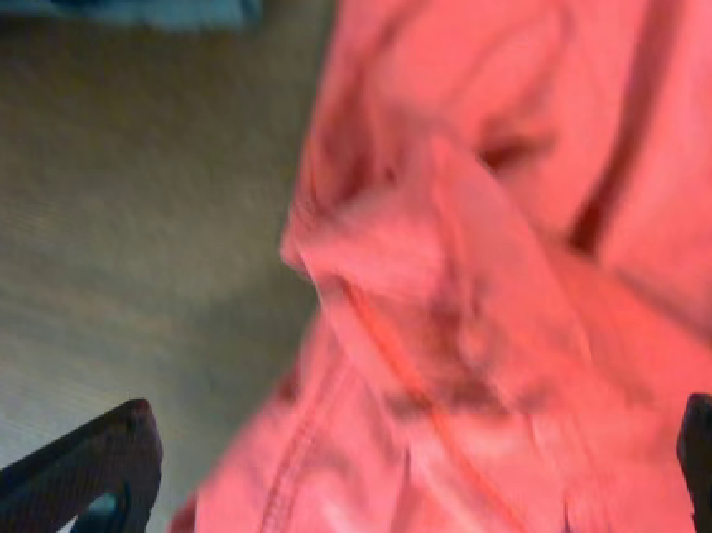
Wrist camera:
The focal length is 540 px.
Figure out whether the wrinkled orange cloth near (623, 211) lies left or right of the hand.

right

The wrinkled orange cloth near (623, 211) is how far from the camera, in millimeters? Roughly is fine.

236

